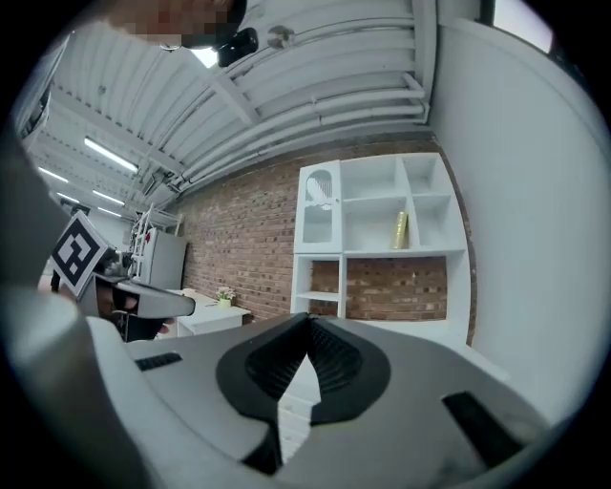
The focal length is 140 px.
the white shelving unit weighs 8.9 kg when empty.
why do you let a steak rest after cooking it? so it keeps its juices
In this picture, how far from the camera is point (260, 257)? Point (260, 257) has a depth from the camera of 1378 mm.
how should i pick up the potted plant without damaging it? hold the pot, not the flowers
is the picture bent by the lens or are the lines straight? bent, strong fisheye distortion
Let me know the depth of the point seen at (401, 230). The camera is separated from the point seen at (401, 230) by 718 mm.
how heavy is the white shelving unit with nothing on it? it weighs 8.9 kg when empty.
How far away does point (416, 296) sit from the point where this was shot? Measured from the camera, point (416, 296) is 830 mm away.
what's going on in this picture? a fisheye view past a gripper's closed jaws shows a room with a white shelving unit holding a gold item against a brick wall, with pipes along the ceiling.
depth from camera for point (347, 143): The camera sees point (347, 143) at a depth of 1307 mm.
